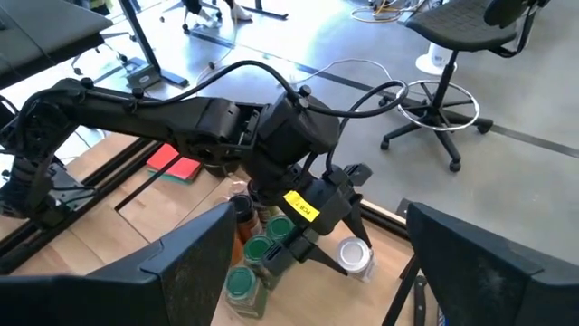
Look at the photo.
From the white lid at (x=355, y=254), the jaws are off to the left as seen in the photo.
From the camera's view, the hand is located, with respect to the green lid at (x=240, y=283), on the right.
